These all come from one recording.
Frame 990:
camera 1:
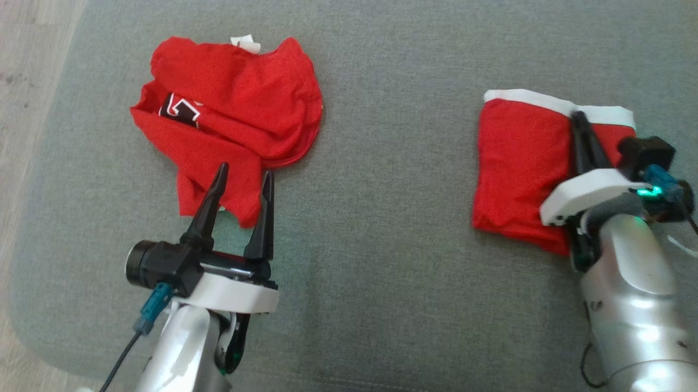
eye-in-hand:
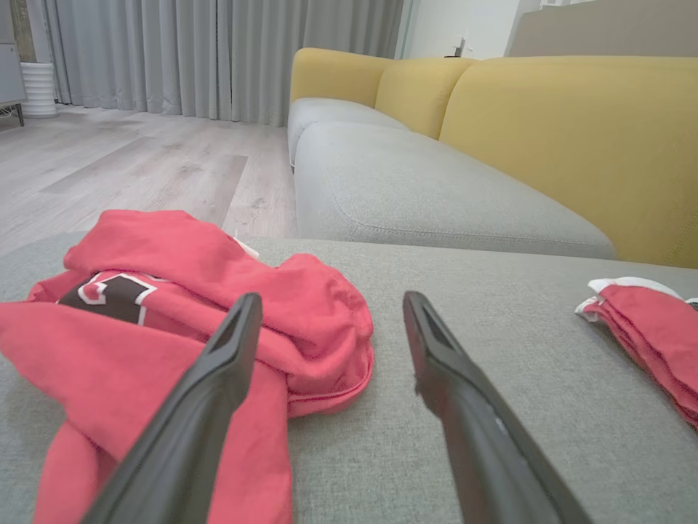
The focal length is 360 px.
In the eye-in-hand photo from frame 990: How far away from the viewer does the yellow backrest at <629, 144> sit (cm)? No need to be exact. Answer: 73 centimetres
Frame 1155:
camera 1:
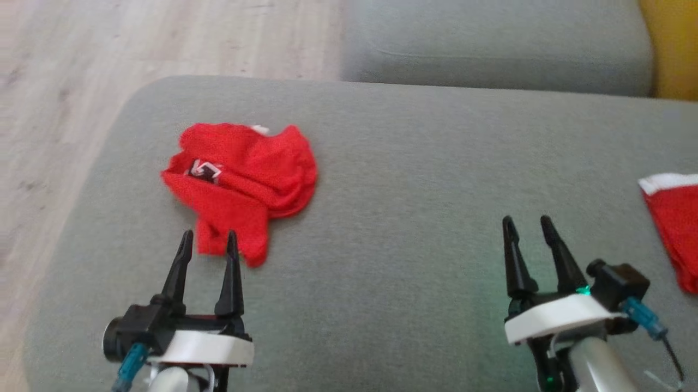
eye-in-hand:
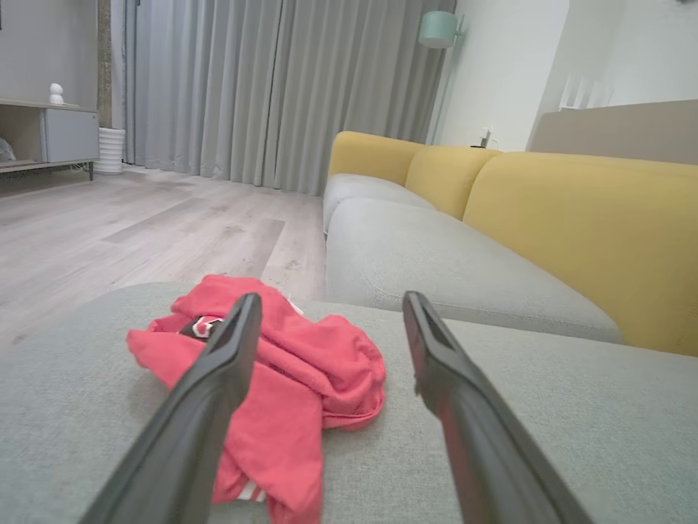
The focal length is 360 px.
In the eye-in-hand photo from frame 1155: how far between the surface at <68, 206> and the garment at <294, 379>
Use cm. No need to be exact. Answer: 227 centimetres
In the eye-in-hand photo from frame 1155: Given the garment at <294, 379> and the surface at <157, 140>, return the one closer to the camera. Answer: The garment at <294, 379>
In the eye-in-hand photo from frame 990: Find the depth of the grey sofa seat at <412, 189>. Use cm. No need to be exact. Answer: 68 centimetres
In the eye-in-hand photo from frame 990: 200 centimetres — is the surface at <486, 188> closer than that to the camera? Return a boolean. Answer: True
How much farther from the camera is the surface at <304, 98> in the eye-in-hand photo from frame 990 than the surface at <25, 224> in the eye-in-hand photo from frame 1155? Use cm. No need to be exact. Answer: 112 centimetres
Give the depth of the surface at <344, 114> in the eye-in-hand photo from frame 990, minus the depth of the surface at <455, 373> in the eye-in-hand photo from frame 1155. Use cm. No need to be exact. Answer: 173 centimetres
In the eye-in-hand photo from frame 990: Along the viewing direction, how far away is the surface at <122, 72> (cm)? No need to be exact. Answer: 300 centimetres
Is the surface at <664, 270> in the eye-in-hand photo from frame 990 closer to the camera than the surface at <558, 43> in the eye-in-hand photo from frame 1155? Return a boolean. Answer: True
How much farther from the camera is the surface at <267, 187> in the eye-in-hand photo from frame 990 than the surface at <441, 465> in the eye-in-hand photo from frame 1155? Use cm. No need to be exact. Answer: 146 centimetres
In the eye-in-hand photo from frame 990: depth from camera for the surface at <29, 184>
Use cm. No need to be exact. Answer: 135 centimetres
